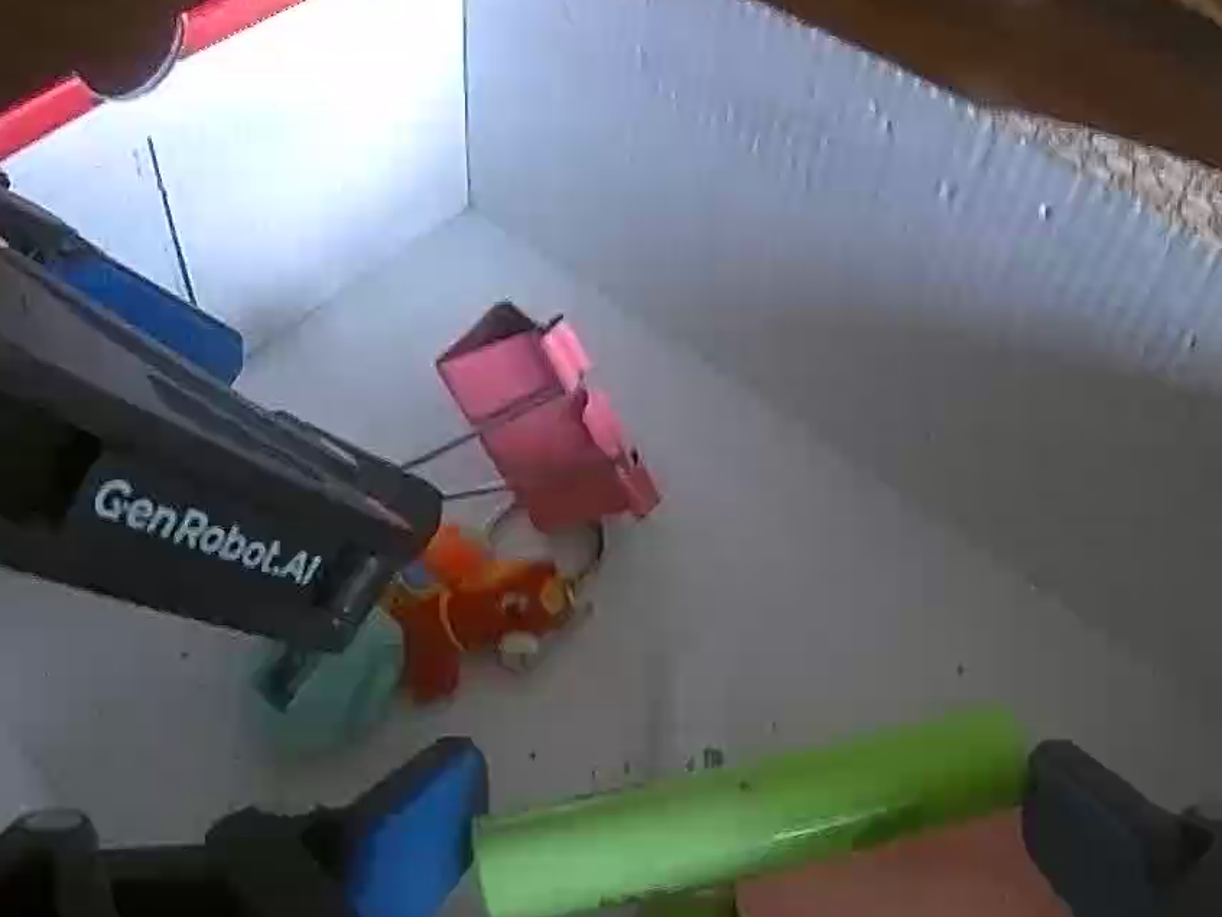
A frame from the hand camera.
Prompt: Looking at a see-through print of this image from behind, is the orange toy to the left or right of the green tube?
Response: right

Prompt: If depth is the z coordinate along the optical axis, pointing away from the lens, is the depth of the green tube lower than that of the orange toy?
Response: yes

Prompt: In pixel coordinates with the origin at the top-left and y increasing downward, which has the larger y value: the orange toy or the green tube?
Response: the green tube

Prompt: A scan reads the image's pixels row by row starting from the bottom. Which does it reach first, the pink binder clip or the orange toy?
Response: the orange toy

Prompt: After rotating the photo 90 degrees clockwise, is the pink binder clip lower or higher than the green tube?
Response: higher

